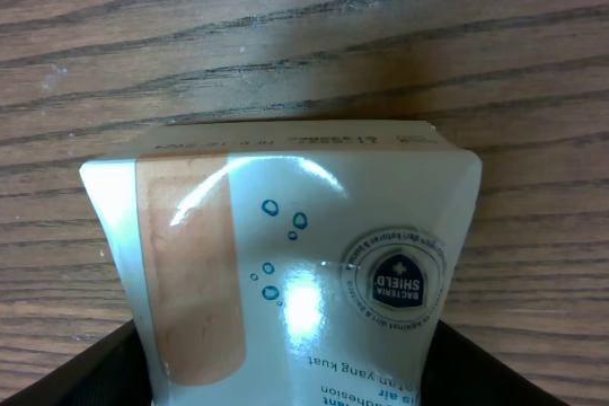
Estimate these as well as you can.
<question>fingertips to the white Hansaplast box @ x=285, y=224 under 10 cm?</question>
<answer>Yep</answer>
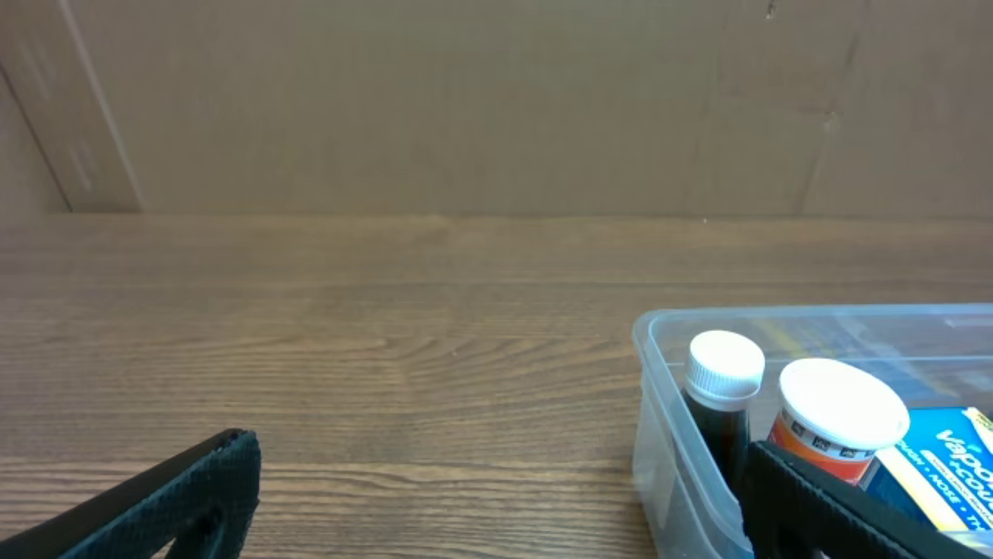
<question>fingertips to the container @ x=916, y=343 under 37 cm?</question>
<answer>Yep</answer>
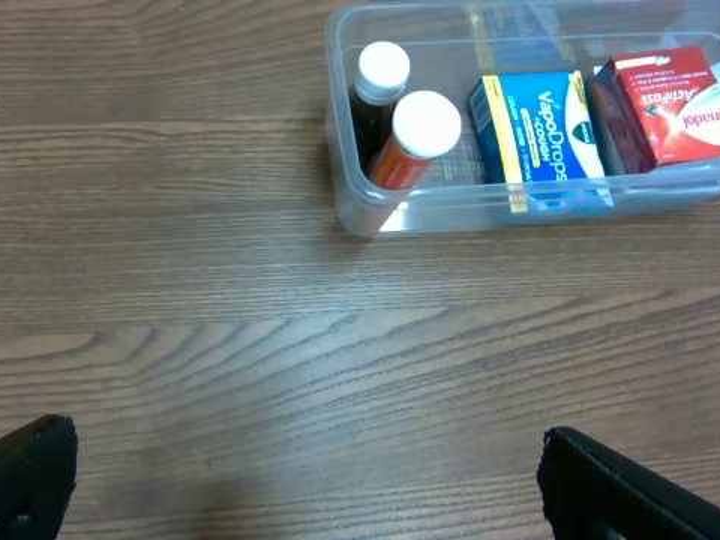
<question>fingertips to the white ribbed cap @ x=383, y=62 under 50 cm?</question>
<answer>Yep</answer>
